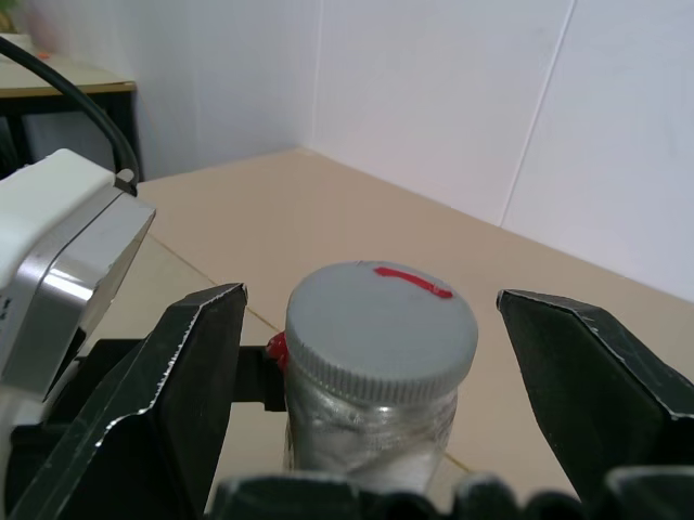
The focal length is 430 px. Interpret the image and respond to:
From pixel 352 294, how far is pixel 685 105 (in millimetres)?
538

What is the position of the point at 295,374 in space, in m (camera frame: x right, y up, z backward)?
(-0.009, -0.022, -0.082)

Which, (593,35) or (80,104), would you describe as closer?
(80,104)

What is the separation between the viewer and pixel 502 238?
1.851 feet

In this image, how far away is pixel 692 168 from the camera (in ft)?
1.519

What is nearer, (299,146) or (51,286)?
(51,286)

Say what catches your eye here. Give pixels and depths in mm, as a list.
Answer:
- grey ribbed lid (378, 326): 83 mm

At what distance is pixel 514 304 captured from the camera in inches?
3.62

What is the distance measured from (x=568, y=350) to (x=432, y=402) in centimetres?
2.6

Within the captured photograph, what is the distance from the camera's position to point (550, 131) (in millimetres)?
540

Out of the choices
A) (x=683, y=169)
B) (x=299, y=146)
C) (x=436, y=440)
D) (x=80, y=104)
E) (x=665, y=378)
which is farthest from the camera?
(x=299, y=146)

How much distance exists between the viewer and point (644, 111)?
47.2 centimetres

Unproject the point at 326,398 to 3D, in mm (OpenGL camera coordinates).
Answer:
(-3, -25, -76)

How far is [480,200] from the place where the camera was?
24.80 inches

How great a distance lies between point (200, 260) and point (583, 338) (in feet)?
1.334

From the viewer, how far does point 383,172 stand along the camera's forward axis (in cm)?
72.7

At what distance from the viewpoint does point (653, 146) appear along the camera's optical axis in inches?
18.82

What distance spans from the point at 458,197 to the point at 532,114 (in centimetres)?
15.7
